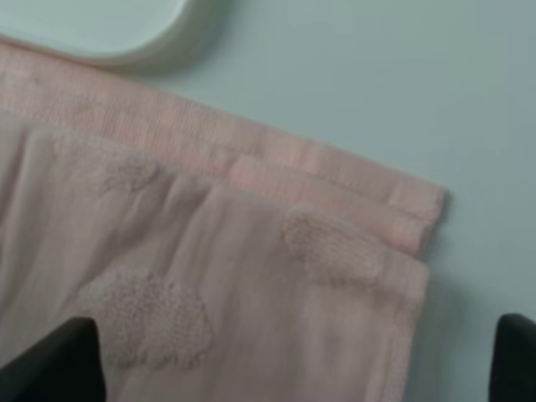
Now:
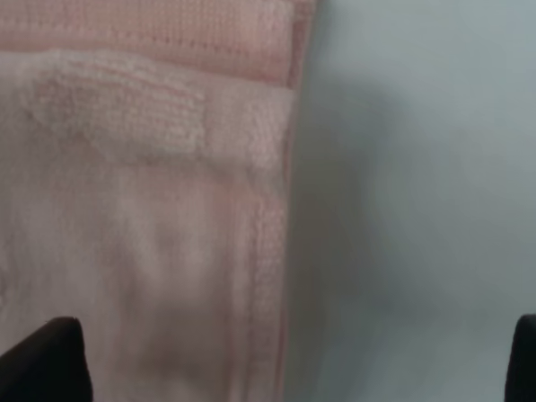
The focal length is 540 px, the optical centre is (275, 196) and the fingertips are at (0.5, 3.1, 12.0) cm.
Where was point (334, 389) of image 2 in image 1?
out of view
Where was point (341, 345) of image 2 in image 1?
out of view
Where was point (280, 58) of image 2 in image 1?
[412, 251]
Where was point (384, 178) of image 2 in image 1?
[465, 348]
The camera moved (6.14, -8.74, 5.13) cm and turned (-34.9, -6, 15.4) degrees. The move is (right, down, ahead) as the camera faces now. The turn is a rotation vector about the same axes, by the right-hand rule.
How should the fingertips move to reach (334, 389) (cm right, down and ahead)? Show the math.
Match in image 1: out of view, so can't triangulate
Estimated depth ~ 15.8 cm
Right of the camera = (x - centre x) * depth / focal length = (334 - 275) * 15.8 / 540 = 1.7 cm
Down from the camera = (y - centre y) * depth / focal length = (389 - 196) * 15.8 / 540 = 5.6 cm
Offset = (right, down, depth) - fingertips = (1.7, 5.6, 15.8) - (0.5, 3.1, 12.0) = (1.2, 2.5, 3.8) cm
Would the fingertips close on that exact spot? no
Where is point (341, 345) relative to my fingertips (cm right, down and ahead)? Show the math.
Match in image 1: out of view, so can't triangulate
Estimated depth ~ 15.3 cm
Right of the camera = (x - centre x) * depth / focal length = (341 - 275) * 15.3 / 540 = 1.9 cm
Down from the camera = (y - centre y) * depth / focal length = (345 - 196) * 15.3 / 540 = 4.2 cm
Offset = (right, down, depth) - fingertips = (1.9, 4.2, 15.3) - (0.5, 3.1, 12.0) = (1.4, 1.1, 3.3) cm
Would the fingertips close on that exact spot? no
